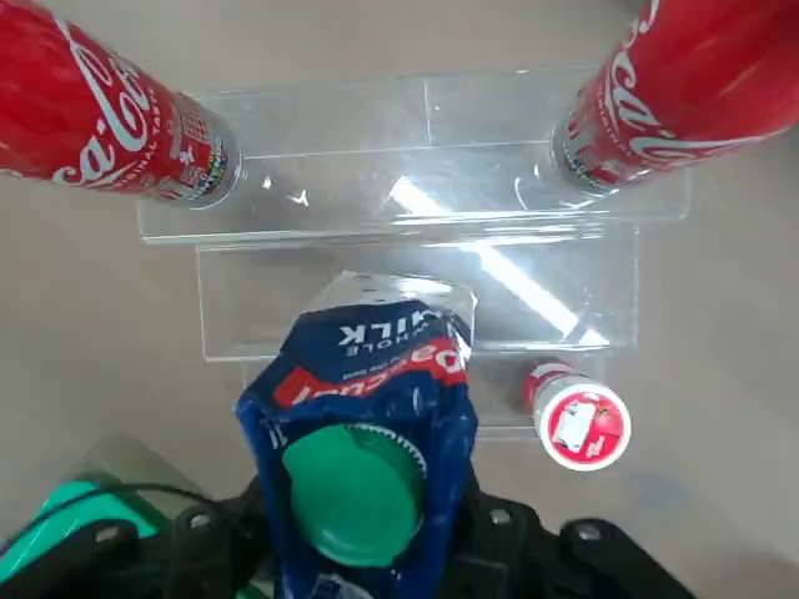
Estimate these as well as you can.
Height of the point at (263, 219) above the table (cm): 15.0
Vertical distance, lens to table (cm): 40.4
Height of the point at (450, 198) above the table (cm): 14.7
